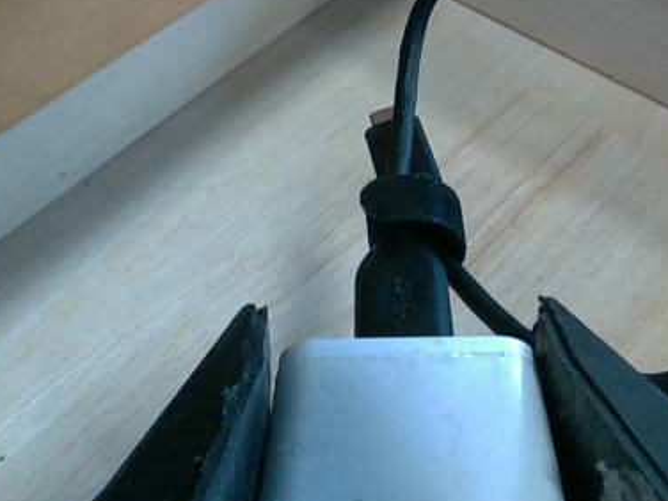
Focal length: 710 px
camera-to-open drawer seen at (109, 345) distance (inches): 9.2
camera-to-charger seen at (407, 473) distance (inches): 3.1
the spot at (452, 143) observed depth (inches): 11.0
